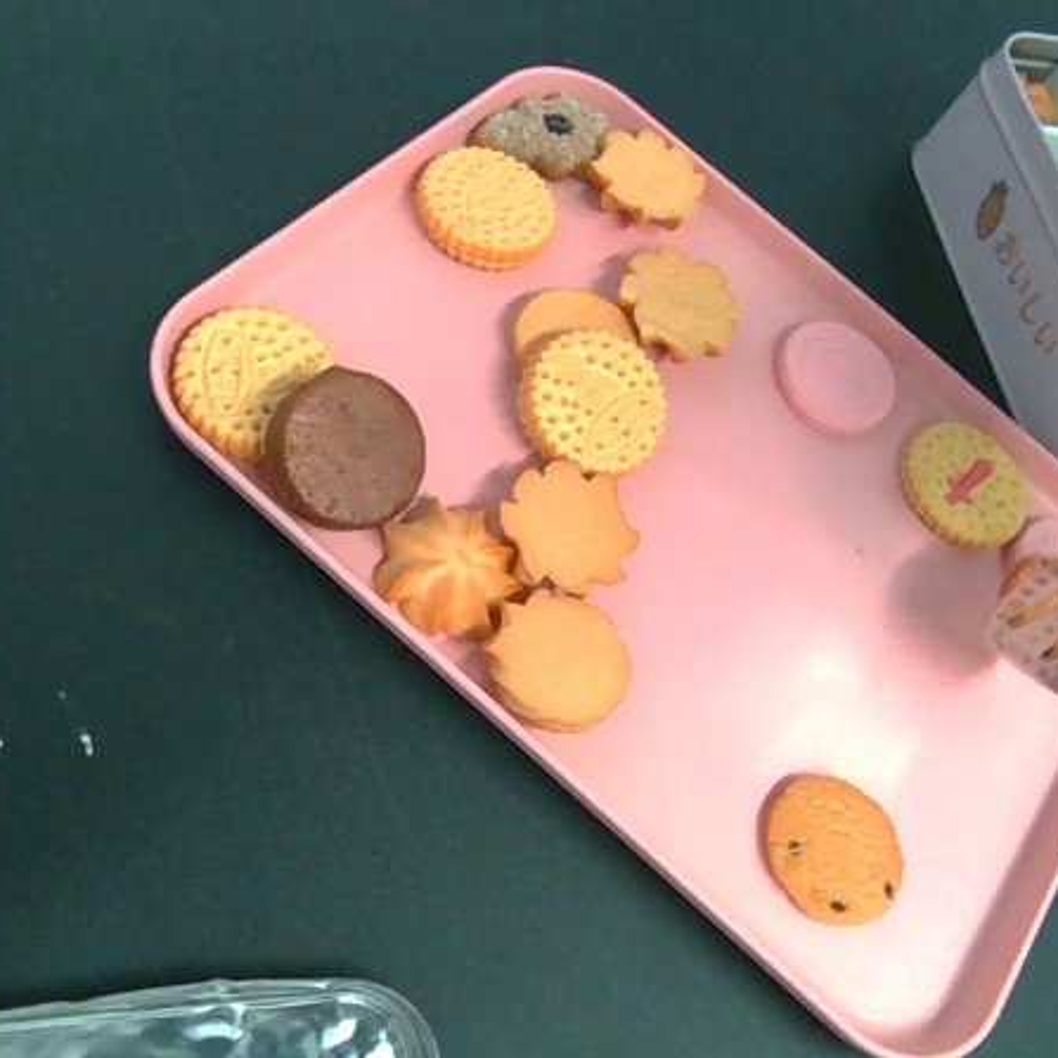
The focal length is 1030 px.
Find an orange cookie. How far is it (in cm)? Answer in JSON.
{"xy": [675, 297], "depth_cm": 34.6}
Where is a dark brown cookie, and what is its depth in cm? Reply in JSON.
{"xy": [342, 443], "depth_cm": 27.8}
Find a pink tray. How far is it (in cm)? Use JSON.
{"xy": [796, 609], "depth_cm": 32.6}
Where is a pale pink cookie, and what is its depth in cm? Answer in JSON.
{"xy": [836, 377], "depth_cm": 36.1}
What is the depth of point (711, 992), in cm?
27.4
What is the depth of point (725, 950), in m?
0.28
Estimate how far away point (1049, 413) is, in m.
0.38
